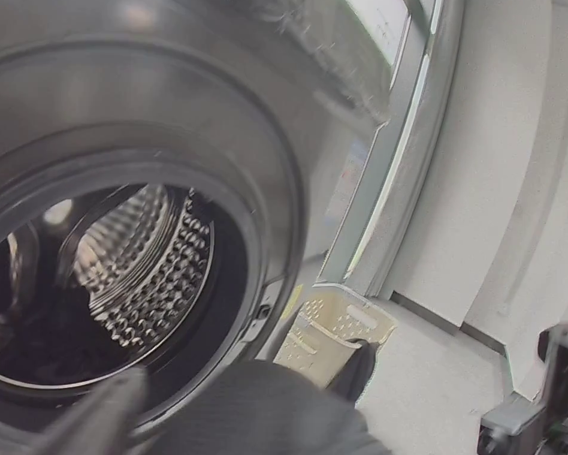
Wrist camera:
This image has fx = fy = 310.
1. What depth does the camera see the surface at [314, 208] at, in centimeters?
Somewhere near 38.0 centimeters.
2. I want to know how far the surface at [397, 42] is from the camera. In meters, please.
Approximately 1.880 meters.
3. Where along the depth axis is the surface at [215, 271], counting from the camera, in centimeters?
The camera is 38.0 centimeters from the surface at [215, 271].
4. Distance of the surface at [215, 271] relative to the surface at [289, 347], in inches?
Around 18.0 inches.
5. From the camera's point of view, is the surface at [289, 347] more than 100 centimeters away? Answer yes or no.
No.
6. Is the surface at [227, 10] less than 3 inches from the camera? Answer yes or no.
No.
